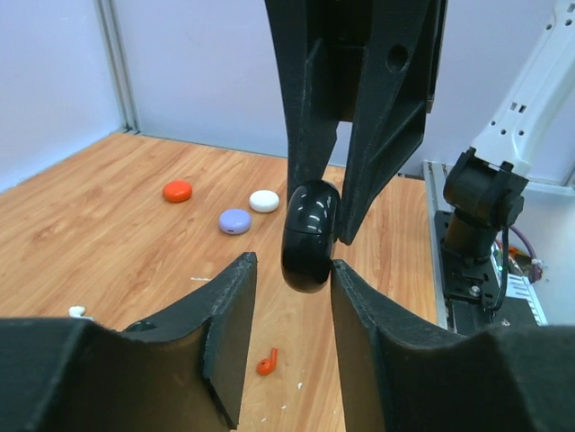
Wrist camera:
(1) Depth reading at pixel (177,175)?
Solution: 66.8 centimetres
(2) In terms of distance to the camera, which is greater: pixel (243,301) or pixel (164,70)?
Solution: pixel (164,70)
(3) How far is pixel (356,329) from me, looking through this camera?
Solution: 7.4 centimetres
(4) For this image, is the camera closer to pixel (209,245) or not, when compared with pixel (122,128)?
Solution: yep
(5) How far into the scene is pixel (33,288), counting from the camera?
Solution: 42.3 centimetres
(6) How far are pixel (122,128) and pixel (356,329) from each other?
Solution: 96.6 centimetres
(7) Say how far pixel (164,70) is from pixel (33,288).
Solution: 58.0 centimetres
